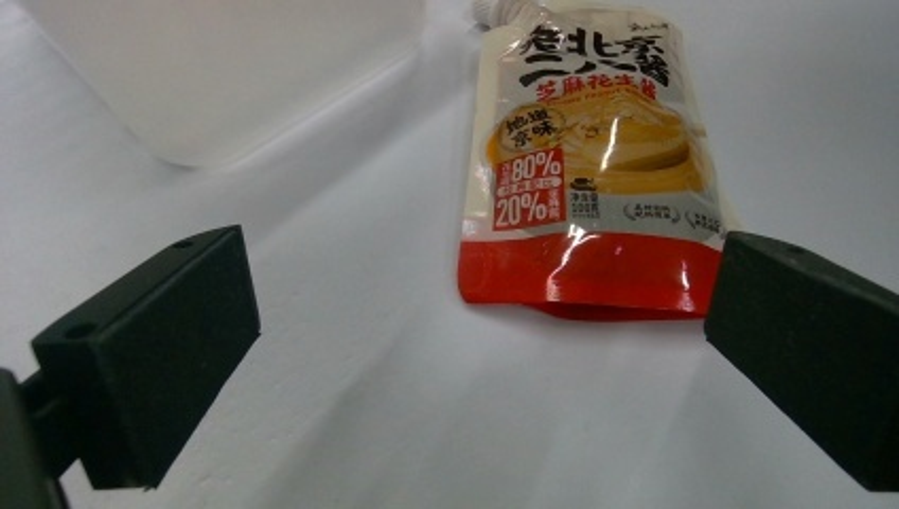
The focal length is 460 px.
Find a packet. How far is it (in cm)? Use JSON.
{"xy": [590, 244], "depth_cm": 13.2}
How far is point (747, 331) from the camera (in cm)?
8.0
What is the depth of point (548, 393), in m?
0.125
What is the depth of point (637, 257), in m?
0.130
